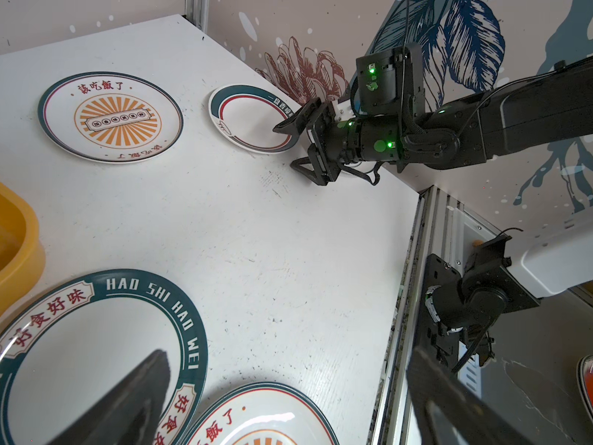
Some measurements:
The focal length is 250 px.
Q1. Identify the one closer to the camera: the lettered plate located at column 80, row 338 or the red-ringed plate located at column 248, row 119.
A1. the lettered plate

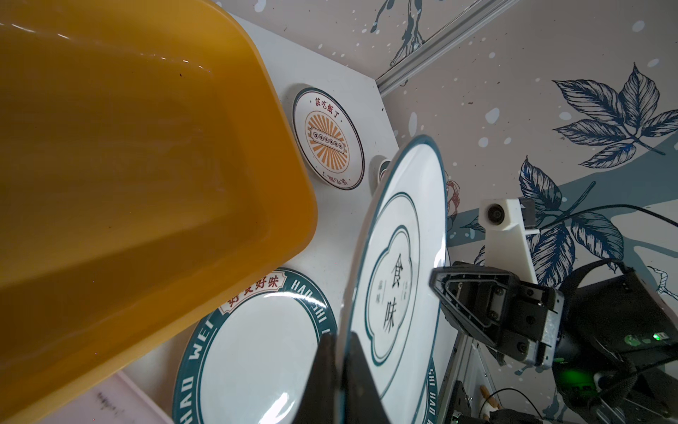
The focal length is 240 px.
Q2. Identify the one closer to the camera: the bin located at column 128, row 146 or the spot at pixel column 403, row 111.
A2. the bin located at column 128, row 146

